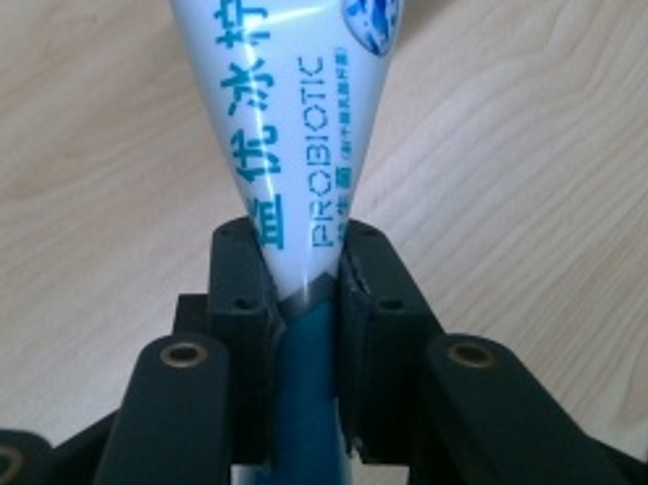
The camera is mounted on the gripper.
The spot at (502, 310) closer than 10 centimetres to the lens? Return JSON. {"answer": false}
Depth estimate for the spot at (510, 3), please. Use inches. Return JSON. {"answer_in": 10.8}
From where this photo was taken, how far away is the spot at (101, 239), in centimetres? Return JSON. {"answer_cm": 23.3}
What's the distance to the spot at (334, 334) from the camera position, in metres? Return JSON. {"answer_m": 0.095}
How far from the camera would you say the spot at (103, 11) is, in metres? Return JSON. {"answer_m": 0.264}
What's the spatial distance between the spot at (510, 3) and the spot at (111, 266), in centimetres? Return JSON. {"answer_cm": 21.7}
